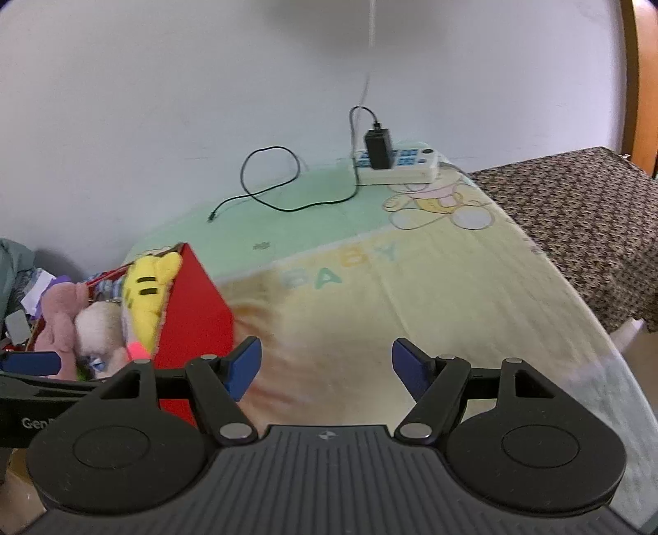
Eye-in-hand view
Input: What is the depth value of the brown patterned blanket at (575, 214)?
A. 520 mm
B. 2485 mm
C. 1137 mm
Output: A
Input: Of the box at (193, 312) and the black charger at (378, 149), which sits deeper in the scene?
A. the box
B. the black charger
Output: B
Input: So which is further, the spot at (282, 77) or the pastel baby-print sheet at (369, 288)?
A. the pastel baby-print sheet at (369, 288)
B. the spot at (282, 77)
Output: B
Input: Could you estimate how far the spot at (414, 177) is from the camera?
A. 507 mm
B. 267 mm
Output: A
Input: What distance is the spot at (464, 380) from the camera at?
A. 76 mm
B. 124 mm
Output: A
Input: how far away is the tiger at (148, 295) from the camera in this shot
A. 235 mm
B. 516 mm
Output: A
